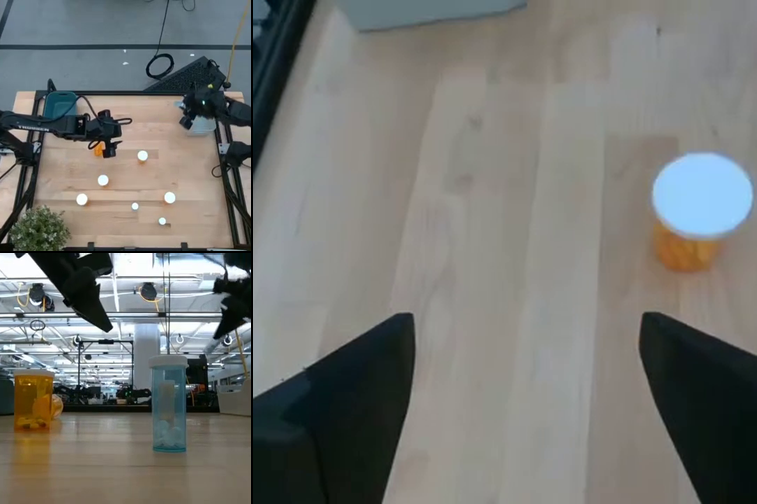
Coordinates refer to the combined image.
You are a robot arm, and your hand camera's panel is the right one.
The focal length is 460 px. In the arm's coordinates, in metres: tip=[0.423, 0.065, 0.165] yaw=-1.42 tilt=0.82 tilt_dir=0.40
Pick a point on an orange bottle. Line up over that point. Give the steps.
Orange bottle: pixel (697, 212)
Spot straight below the gripper: (583, 411)
Gap right in the image ≈ 0.065 m
Gap up in the image ≈ 0.081 m
Image right, in the arm's axes = (cos(yaw), sin(yaw)) = (cos(-1.42), sin(-1.42)) = (0.150, -0.989)
Image up, in the arm's axes = (-sin(yaw), cos(yaw)) = (0.989, 0.150)
Move = gap right · image right + gap up · image up = 0.065 · (0.150, -0.989) + 0.081 · (0.989, 0.150) = (0.090, -0.052) m
Target = tip + move = (0.423, 0.065) + (0.090, -0.052) = (0.513, 0.013) m
Distance to move = √(0.090² + (-0.052)²) = 0.104 m
Lined up before the move (within 0.02 m)? 0.104 ≥ 0.02, so no
